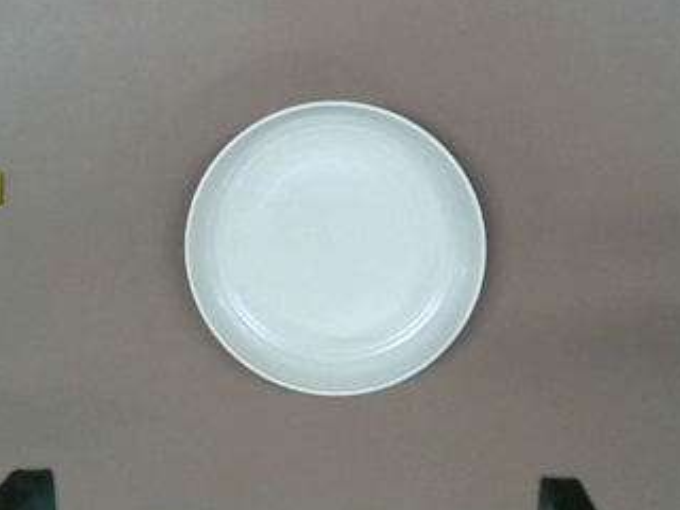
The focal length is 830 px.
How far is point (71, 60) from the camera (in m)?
0.55
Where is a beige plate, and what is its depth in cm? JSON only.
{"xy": [332, 245], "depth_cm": 56.4}
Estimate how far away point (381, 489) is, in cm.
59.8
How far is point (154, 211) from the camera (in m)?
0.57
